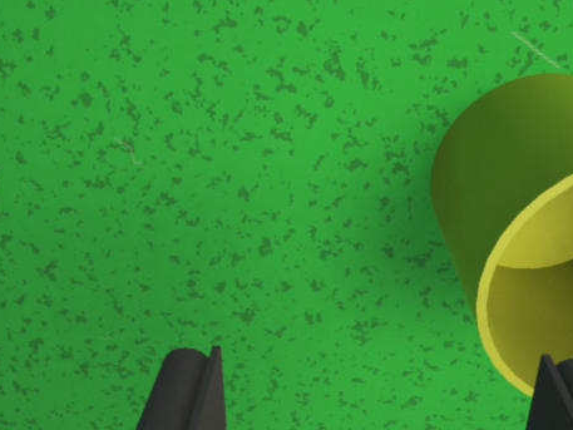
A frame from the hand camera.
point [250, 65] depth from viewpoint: 22.9 centimetres
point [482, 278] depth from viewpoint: 16.5 centimetres
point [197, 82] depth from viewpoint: 23.4 centimetres
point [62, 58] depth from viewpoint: 23.4 centimetres
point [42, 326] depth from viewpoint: 29.5 centimetres
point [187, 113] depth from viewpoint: 24.0 centimetres
